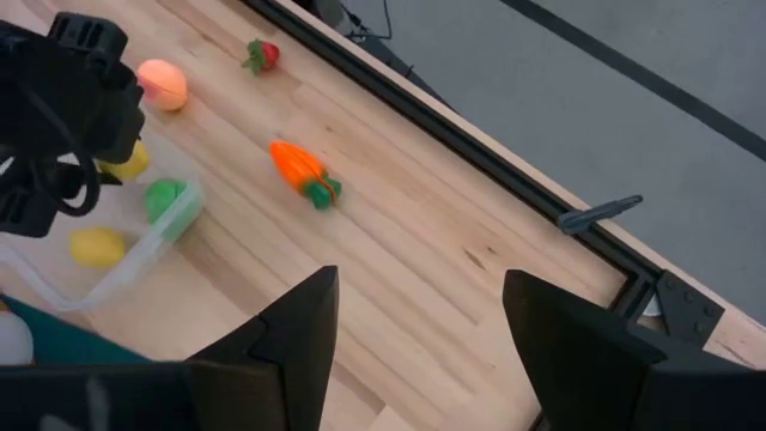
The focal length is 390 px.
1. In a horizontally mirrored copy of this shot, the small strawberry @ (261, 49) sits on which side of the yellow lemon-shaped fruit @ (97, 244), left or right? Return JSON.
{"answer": "left"}
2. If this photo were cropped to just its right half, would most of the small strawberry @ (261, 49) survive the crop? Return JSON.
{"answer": "no"}
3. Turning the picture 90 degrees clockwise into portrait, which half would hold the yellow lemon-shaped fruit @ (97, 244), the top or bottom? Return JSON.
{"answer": "top"}
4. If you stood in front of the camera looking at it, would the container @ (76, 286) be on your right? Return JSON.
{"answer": "yes"}
